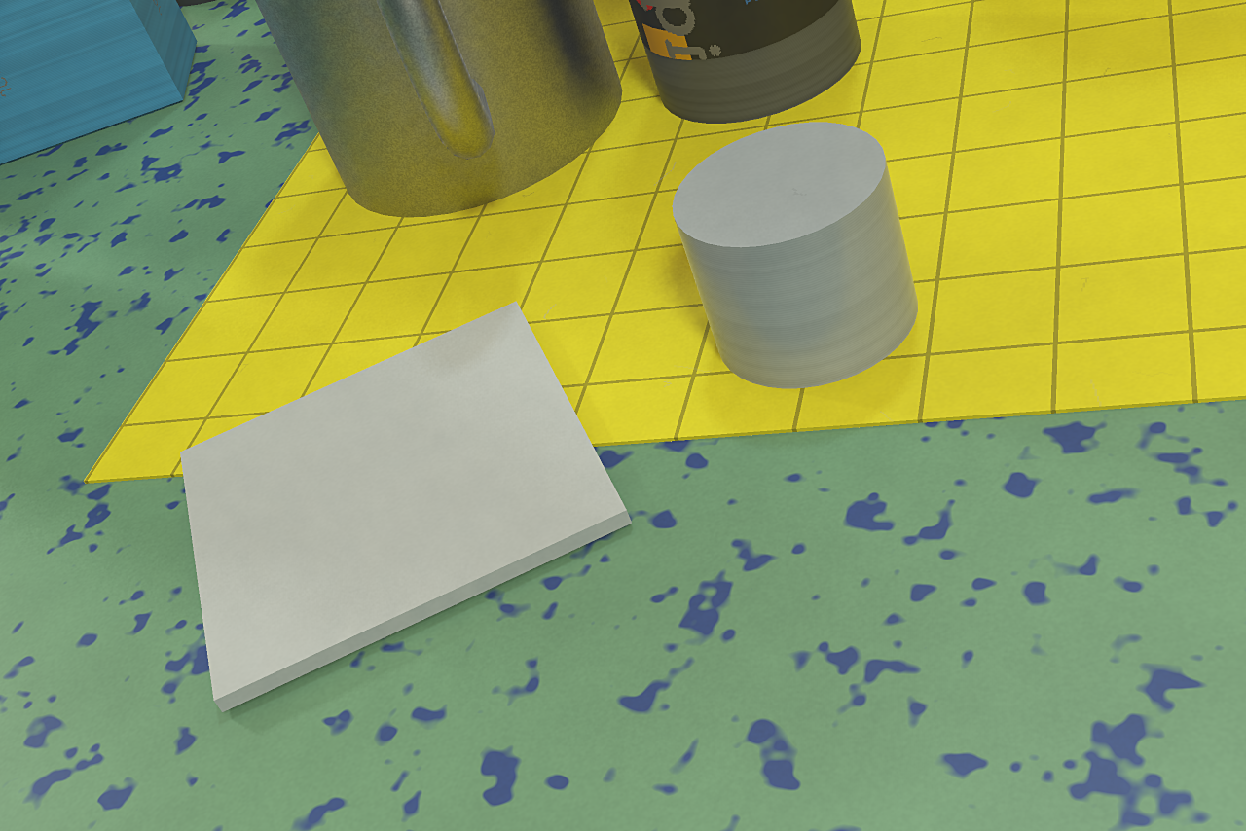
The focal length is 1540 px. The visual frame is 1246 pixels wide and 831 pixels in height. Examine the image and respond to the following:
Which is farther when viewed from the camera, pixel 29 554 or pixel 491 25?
pixel 491 25

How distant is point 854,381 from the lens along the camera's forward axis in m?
0.243

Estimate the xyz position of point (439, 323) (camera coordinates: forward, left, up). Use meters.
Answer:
(0.292, 0.035, 0.017)

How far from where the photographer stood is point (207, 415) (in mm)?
292

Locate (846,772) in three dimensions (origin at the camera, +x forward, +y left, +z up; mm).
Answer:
(188, -27, -44)

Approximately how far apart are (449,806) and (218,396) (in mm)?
121

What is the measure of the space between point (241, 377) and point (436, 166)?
5.9cm

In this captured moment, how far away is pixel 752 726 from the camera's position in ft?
0.650

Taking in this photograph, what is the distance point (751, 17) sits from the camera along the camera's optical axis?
301mm

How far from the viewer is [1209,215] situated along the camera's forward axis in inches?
9.76

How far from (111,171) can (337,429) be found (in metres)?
0.163

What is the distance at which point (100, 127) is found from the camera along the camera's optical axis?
418mm

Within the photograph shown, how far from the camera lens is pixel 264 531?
0.254 meters

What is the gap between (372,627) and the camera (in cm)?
22.9

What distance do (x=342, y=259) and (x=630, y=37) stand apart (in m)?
0.092

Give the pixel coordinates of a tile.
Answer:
[386,502]

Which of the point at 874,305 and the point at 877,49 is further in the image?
the point at 877,49

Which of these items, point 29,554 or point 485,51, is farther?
point 485,51
